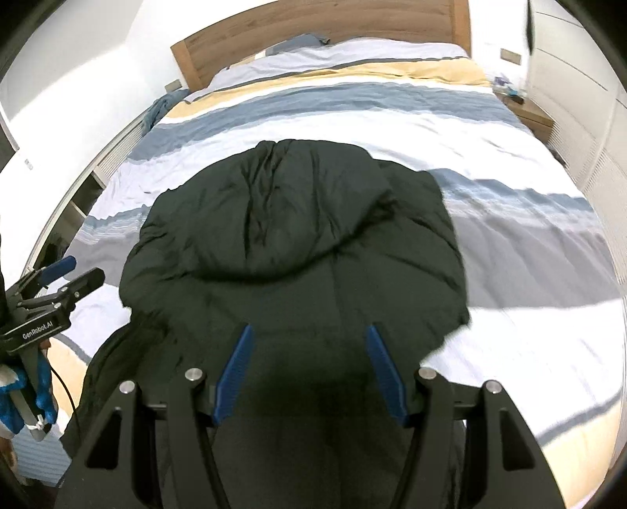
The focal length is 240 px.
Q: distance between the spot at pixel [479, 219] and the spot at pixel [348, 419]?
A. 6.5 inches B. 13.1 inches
B. 13.1 inches
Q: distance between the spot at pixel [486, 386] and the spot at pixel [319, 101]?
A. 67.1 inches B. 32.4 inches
B. 32.4 inches
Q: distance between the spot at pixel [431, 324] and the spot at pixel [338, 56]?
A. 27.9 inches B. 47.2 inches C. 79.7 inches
B. 47.2 inches
